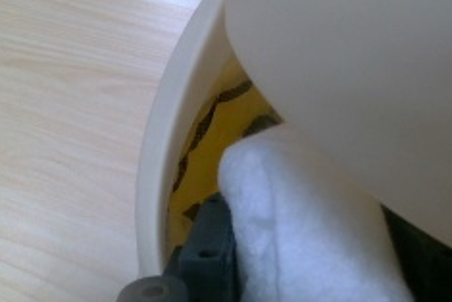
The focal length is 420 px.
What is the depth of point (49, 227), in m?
0.242
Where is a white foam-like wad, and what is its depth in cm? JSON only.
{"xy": [314, 245], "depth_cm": 8.1}
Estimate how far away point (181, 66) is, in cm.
9.6
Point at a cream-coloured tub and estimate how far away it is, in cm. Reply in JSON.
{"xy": [164, 156], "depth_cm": 9.6}
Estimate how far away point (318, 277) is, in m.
0.078
